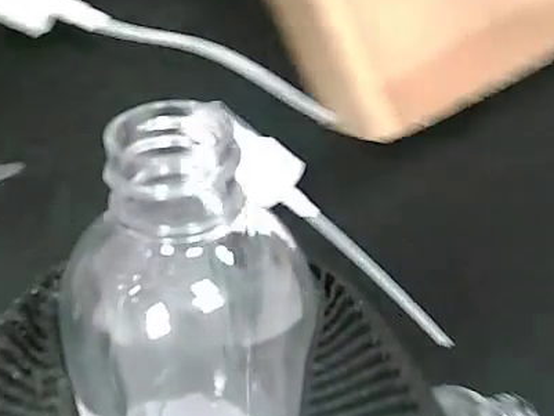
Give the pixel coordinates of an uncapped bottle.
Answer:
[185, 314]

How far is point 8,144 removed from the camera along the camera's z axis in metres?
0.22

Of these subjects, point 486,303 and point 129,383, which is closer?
point 129,383

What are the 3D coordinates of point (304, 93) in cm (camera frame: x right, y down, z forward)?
(1.1, -4.4, 24.4)

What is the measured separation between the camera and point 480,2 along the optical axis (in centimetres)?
25.2

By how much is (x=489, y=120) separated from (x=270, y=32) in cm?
9.9

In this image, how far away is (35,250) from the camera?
23.3 cm

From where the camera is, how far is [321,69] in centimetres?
22.5

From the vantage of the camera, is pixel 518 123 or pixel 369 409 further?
pixel 518 123

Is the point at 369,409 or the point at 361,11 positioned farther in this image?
the point at 361,11

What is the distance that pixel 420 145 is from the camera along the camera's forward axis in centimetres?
26.1

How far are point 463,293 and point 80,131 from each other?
0.17m

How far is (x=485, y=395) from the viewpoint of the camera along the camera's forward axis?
296 mm

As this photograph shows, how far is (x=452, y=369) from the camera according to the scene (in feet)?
0.95

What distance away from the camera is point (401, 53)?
25.0 cm

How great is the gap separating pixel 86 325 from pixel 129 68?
14.4 cm

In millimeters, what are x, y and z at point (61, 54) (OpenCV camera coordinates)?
(-77, -55, 219)

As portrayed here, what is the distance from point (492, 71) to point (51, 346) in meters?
0.18
